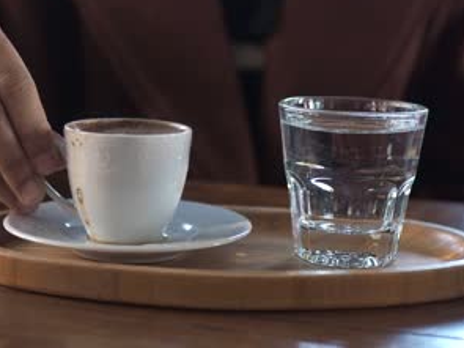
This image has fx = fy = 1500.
Please report the distance between the lens and the clear water glass at <349, 175>. I need it in inches. Just the number.
Answer:
29.7
Is the white coffee cup at <126, 175> out past 14 inches from the camera? (Y/N)
Answer:
Y
What is the depth value of the wooden tray at <236, 268>? I need it in inches. Just the number.
Answer:
29.3
What's the z-distance of the spot at <408, 118> from the camera? I need it in inches. Just the number.
Answer:
29.3
Can you tell if the spot at <381, 183> is more than 38 inches away from the camera? (Y/N)
Answer:
N
So how far away from us is the spot at <301, 203> in this picture? I need it in inches. Just the number.
Answer:
30.5
At what distance from the camera does the spot at <8, 98> appear? I need it in inches. Just the number.
Answer:
29.9
